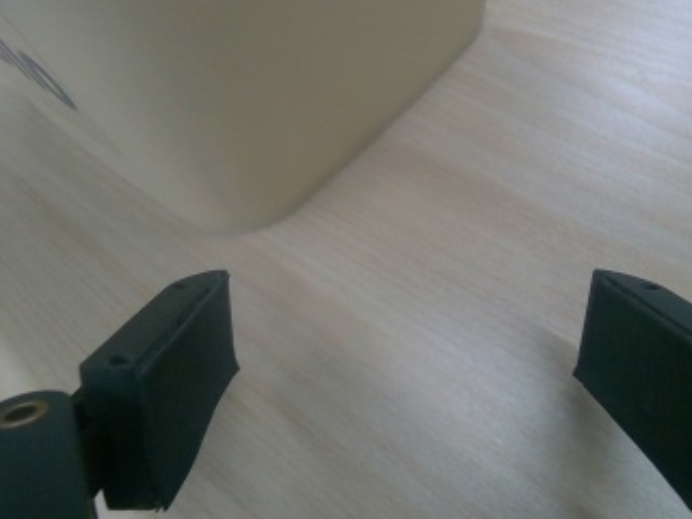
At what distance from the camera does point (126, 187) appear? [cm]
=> Point (126, 187) sits 15.6 cm from the camera.
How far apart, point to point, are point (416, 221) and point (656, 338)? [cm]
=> The distance separating point (416, 221) and point (656, 338) is roughly 7.3 cm.
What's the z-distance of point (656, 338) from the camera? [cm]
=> In camera coordinates, point (656, 338) has a depth of 7.0 cm.
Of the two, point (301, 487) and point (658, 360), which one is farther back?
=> As for point (301, 487) and point (658, 360), the farther away is point (301, 487).
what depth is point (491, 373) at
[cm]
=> In camera coordinates, point (491, 373) has a depth of 11.0 cm.
